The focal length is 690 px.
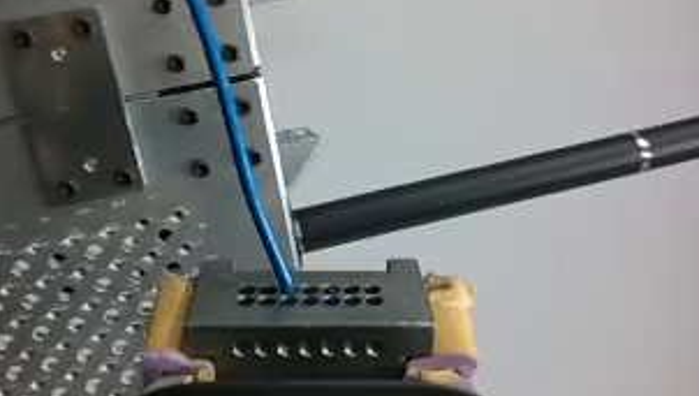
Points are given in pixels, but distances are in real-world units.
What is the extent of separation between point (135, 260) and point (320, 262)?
0.418 feet

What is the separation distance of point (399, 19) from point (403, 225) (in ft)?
0.435

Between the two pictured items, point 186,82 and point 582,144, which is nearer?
point 186,82

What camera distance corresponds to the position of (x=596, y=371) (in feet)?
1.834

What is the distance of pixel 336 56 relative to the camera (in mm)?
435

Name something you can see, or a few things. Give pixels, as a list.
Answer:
- dark connector (308,320)

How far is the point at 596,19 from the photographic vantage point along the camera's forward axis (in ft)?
1.543

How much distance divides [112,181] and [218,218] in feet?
0.208

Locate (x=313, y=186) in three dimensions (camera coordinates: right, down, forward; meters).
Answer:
(-0.023, -0.007, 0.448)

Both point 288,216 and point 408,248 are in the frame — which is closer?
point 288,216

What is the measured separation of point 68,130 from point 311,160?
0.144 m

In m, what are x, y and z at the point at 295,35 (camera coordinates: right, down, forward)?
(-0.034, -0.100, 0.427)

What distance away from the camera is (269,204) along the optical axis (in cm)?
40.6

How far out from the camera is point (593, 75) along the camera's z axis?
48.1 cm

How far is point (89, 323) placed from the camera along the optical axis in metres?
0.395

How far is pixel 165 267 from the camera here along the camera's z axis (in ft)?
1.311

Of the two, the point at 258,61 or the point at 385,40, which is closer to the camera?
the point at 258,61

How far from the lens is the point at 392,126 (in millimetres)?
455
